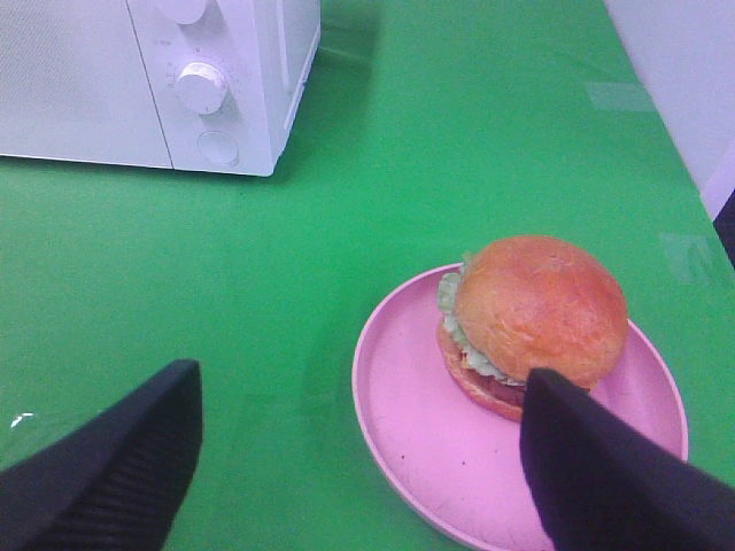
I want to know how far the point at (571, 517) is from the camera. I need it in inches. I'd estimate 3.7 inches.
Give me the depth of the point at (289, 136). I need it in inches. Depth: 23.2 inches.
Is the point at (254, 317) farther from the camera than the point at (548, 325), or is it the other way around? Looks like the point at (254, 317).
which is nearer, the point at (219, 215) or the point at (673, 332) The point at (673, 332), I think.
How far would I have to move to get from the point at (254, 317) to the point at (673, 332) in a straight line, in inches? That's roughly 12.6 inches.
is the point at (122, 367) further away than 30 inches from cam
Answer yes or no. no
